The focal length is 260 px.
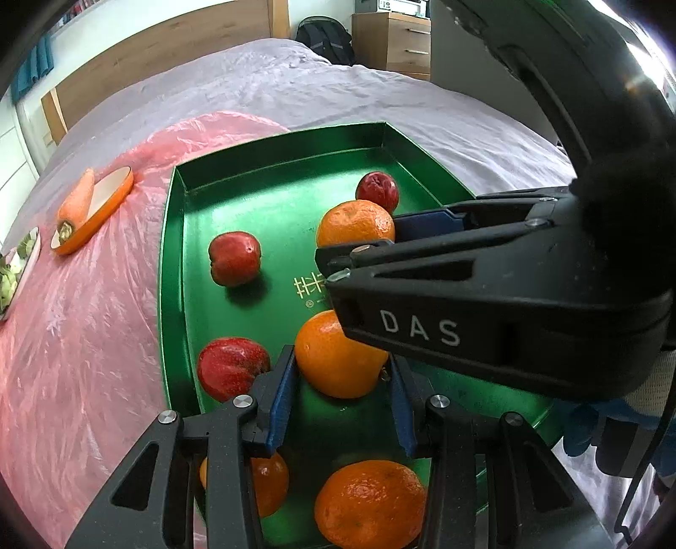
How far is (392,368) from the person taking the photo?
0.100 m

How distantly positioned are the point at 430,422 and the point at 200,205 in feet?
0.760

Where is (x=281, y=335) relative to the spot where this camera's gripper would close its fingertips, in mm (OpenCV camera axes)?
(-31, -8, 5)

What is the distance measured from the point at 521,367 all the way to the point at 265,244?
0.545 ft

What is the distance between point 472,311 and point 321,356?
0.072 metres

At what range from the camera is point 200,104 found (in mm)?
454

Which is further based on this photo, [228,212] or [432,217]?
[228,212]

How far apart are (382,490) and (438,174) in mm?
216

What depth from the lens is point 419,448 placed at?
0.063m

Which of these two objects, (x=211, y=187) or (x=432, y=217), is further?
(x=211, y=187)

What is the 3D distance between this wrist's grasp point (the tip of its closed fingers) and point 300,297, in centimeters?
4.0

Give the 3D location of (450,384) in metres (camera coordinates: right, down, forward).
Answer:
(0.058, 0.052, 0.120)

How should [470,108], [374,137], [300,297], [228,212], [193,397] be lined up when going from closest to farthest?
[193,397] → [300,297] → [228,212] → [374,137] → [470,108]

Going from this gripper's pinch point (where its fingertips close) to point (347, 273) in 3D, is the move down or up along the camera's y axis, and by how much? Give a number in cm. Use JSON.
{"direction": "up", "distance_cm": 3.8}

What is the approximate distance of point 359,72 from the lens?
1.735 ft

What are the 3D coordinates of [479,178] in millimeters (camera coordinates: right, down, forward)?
(143, -109, 221)

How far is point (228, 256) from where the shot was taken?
0.135m

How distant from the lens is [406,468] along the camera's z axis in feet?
0.257

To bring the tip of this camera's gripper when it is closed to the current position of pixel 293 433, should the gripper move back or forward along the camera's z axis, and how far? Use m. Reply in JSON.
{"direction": "back", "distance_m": 0.024}

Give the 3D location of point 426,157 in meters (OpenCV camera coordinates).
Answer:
(0.076, -0.112, 0.197)

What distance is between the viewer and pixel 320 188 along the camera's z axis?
0.209 meters

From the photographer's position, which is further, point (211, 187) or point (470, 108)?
point (470, 108)

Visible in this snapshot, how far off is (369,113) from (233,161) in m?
0.233

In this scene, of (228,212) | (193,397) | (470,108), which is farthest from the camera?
(470,108)

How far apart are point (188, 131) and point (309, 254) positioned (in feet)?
0.922

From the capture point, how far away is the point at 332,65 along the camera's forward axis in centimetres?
73.2

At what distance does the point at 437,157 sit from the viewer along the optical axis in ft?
0.805
